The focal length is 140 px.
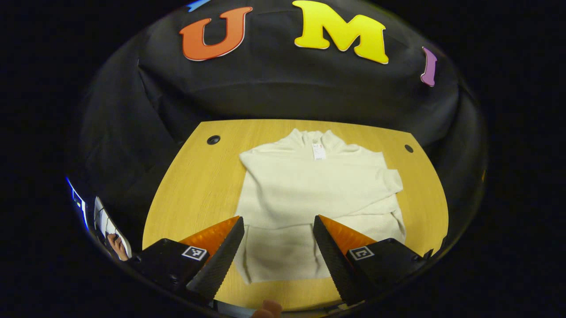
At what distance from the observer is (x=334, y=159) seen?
0.408m

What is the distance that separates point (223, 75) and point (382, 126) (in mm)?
751

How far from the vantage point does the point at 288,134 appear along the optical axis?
19.60 inches

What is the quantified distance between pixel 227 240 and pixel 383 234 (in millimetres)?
361

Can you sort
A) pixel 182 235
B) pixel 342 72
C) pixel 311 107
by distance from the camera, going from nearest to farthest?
pixel 182 235
pixel 342 72
pixel 311 107

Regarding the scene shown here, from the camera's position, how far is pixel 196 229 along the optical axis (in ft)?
0.867

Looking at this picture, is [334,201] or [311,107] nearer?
[334,201]

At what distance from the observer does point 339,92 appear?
1.460ft

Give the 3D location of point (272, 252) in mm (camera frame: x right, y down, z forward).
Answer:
(-19, 210, 234)

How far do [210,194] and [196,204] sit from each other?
5.4 centimetres

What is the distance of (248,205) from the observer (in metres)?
0.311

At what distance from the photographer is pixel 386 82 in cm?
37.1

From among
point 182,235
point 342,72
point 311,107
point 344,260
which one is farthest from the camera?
point 311,107

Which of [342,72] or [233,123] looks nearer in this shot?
[342,72]

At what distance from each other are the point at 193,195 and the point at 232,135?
11.01 inches

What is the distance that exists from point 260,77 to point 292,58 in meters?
0.141

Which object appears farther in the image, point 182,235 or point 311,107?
point 311,107

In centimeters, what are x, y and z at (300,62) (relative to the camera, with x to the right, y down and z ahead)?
(6.5, -38.9, 36.8)

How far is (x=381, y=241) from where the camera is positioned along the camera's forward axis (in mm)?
67

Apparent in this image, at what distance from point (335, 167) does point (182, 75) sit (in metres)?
0.720

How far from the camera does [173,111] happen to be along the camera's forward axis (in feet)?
1.671

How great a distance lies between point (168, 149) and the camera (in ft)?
2.117

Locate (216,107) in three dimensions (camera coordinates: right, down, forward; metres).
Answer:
(-0.283, -0.270, 0.522)
